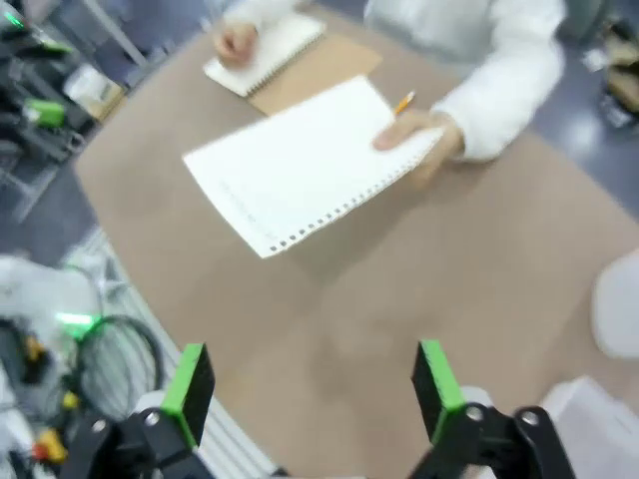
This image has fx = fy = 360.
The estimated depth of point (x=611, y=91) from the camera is 1259 millimetres.
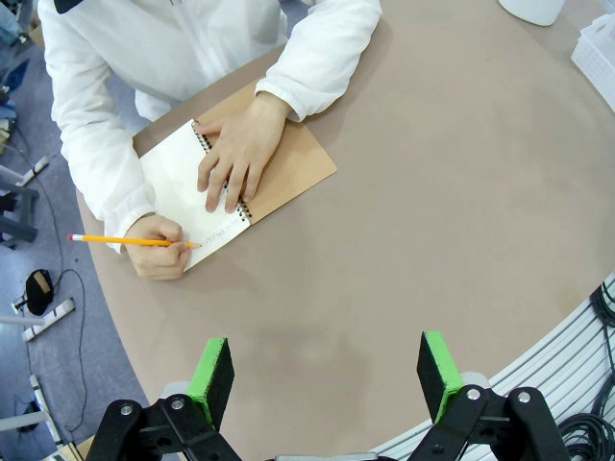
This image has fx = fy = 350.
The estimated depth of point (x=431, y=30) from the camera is 492 millimetres.
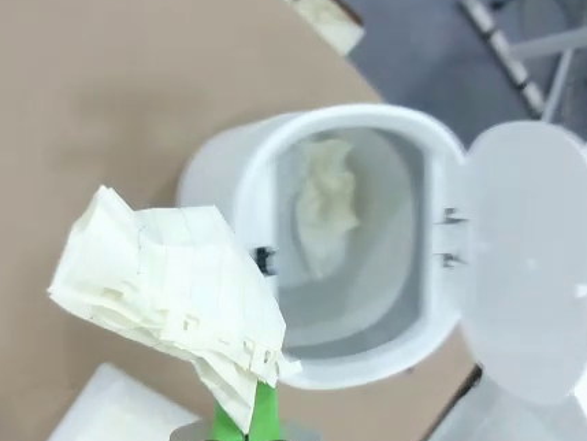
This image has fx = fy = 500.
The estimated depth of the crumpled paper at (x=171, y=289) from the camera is 107 millimetres.
